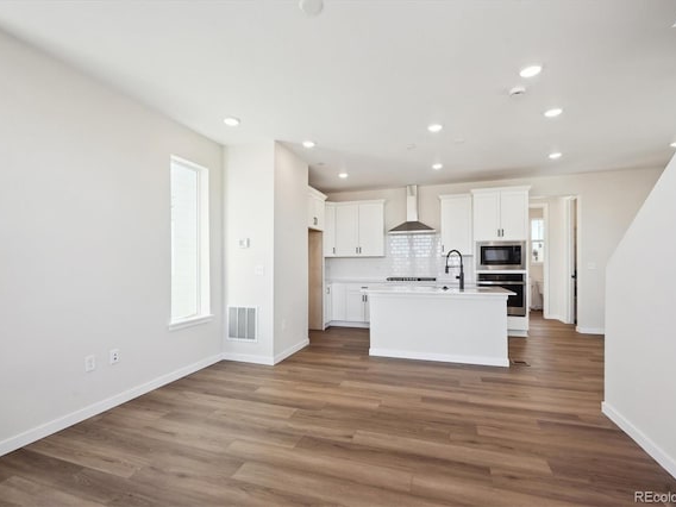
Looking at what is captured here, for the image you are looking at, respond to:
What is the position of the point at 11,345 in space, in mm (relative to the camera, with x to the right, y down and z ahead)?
(-2172, 612, 2175)

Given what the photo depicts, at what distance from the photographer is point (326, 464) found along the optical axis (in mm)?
2058

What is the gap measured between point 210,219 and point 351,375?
2504 millimetres

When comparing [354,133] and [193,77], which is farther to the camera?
[354,133]

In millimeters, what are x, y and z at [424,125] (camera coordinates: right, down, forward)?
(956, -1423, 3743)

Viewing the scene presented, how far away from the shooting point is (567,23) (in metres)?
2.13

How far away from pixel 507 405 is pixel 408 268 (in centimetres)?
392

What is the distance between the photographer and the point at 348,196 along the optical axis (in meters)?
7.16

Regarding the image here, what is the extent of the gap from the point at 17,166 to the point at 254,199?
7.40 feet

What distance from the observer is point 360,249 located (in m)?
6.69

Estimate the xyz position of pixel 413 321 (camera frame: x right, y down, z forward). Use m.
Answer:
(0.99, 0.90, 4.41)

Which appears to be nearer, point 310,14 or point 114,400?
point 310,14

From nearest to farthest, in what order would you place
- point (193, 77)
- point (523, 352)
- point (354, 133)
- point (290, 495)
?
point (290, 495) < point (193, 77) < point (354, 133) < point (523, 352)

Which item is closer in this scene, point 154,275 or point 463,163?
point 154,275

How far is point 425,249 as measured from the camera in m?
6.67

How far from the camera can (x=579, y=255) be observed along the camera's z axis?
19.9 feet

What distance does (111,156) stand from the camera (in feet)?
9.39

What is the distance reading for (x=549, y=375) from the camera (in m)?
3.75

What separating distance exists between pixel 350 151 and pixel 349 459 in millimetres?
3654

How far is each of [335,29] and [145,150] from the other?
2178 millimetres

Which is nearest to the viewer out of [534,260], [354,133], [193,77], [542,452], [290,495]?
[290,495]

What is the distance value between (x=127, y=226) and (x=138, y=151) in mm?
729

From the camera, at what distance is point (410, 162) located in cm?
513
